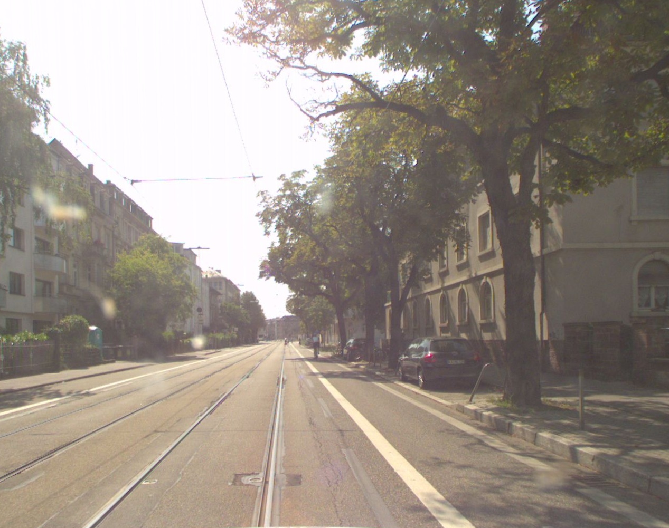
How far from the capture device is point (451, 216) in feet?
64.5

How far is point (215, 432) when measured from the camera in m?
7.87

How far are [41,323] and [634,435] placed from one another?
127ft

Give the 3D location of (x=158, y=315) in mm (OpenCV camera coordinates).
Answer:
(-14530, 4176, 40312)

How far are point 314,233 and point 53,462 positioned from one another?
25087 millimetres

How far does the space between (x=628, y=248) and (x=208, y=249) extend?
30726 mm

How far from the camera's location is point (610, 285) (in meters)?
17.1

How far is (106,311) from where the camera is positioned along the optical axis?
126ft

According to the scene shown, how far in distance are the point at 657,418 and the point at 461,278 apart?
17849 millimetres

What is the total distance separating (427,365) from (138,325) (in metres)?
30.3

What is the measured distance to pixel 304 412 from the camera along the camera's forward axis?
10.1m

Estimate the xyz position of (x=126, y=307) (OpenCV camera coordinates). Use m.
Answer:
(-17.05, 3.48, 39.96)

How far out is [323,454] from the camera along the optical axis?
21.0 ft

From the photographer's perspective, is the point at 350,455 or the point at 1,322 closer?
the point at 350,455

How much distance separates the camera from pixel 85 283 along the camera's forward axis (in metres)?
42.0

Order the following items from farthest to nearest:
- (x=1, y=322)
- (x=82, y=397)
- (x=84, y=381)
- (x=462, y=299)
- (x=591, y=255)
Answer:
(x=1, y=322), (x=462, y=299), (x=84, y=381), (x=591, y=255), (x=82, y=397)

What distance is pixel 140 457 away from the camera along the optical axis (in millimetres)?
6240

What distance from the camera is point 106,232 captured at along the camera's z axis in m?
48.5

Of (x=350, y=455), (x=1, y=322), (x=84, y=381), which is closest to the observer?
(x=350, y=455)

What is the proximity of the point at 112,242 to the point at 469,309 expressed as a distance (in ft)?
126

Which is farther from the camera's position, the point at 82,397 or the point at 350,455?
the point at 82,397

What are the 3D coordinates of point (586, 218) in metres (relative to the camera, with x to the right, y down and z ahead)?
(7.79, -1.28, 17.33)

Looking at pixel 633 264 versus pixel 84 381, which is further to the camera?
pixel 84 381
